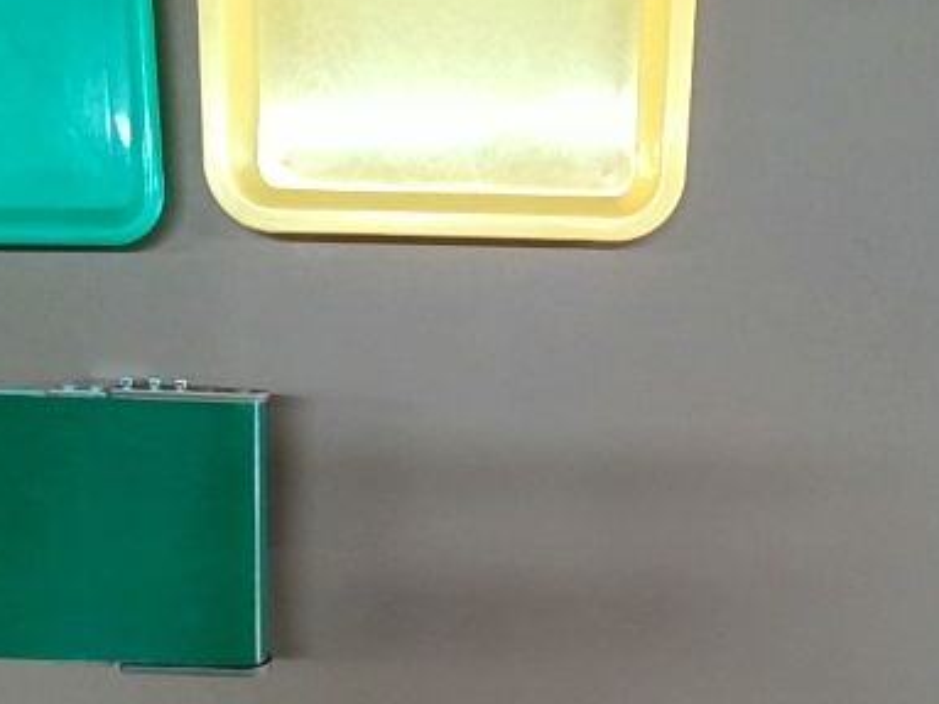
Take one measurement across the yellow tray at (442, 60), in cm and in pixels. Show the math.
Real span ≈ 26.4 cm
Opposite edges: (202, 61), (690, 61)
Span in the image = 690 - 202 = 488 px
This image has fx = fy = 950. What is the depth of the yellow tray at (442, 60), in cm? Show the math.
Depth = focal length · real span / span in the image = 950 · 26.4 / 488 = 51.4 cm
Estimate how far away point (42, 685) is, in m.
0.60
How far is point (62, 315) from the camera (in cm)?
55.7
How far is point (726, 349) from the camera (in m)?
0.57
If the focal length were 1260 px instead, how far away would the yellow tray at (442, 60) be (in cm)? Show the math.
Depth = focal length · real span / span in the image = 1260 · 26.4 / 488 = 68.2 cm
